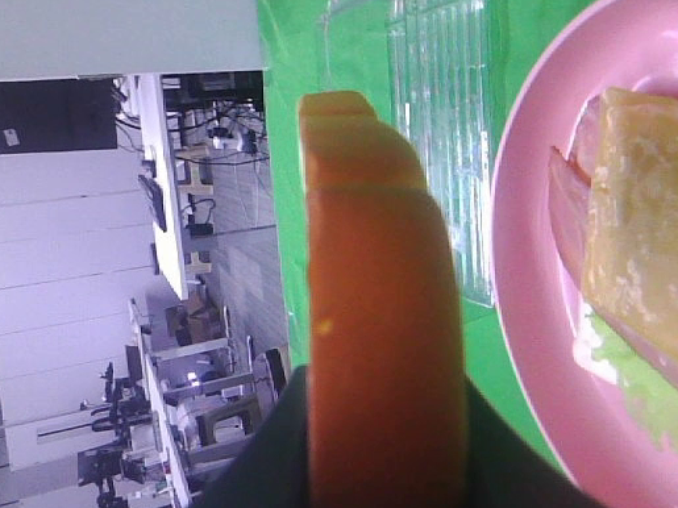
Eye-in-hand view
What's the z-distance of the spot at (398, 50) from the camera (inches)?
17.3 in
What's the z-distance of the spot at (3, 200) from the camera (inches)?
205.5 in
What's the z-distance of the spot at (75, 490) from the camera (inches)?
203.7 in
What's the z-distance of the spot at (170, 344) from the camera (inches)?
232.9 in
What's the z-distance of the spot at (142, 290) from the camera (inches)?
228.8 in
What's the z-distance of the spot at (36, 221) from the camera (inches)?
210.5 in
